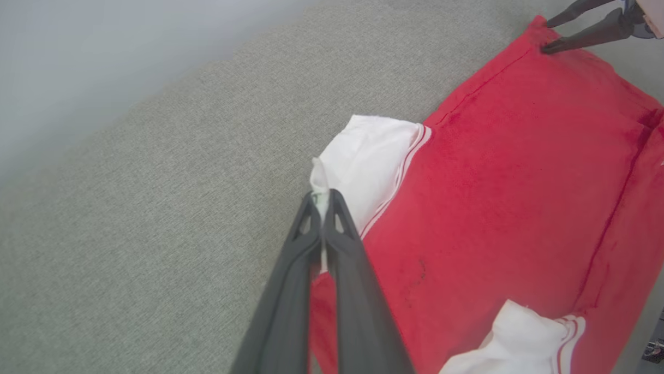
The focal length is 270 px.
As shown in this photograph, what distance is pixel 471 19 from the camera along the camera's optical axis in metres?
0.327

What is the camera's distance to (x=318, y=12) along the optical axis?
0.339 meters

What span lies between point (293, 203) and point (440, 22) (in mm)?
293

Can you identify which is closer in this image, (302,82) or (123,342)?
(123,342)

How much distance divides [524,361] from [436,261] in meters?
0.090

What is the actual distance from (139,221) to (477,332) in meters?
0.285

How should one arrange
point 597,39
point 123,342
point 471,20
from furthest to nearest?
point 471,20 → point 597,39 → point 123,342

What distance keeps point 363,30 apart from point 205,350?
0.358m

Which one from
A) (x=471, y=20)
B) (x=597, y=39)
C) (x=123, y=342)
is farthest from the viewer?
(x=471, y=20)

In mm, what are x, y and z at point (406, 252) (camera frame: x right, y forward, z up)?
(60, 216, -53)

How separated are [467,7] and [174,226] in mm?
427

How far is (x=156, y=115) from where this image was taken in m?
0.279

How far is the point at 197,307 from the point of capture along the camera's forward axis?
0.670ft

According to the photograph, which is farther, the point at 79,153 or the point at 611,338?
the point at 79,153

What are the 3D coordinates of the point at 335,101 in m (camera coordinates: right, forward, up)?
(0.004, 0.274, 0.089)

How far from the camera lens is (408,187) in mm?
236

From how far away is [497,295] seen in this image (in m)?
0.210

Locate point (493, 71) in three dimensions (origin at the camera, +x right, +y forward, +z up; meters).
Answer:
(0.181, 0.288, 0.129)

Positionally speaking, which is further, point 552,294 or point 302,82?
point 302,82

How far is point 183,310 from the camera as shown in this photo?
0.667ft

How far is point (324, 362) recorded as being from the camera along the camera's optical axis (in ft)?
0.593

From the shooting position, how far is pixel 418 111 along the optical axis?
27.0 centimetres

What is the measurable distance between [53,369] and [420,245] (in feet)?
0.960
